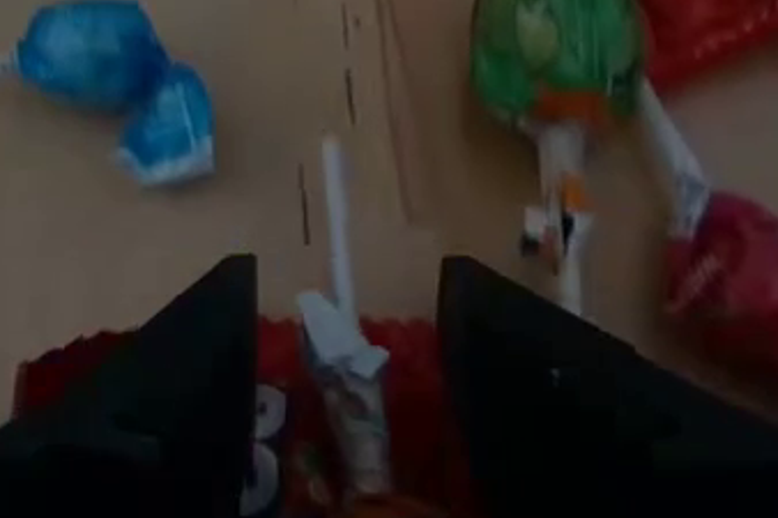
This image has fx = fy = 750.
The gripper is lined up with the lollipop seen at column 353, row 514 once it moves 0.2 centimeters left and 1.6 centimeters down.
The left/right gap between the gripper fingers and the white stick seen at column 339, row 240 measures 0.2 centimeters left.
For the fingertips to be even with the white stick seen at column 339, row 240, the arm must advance 1.4 centimeters.
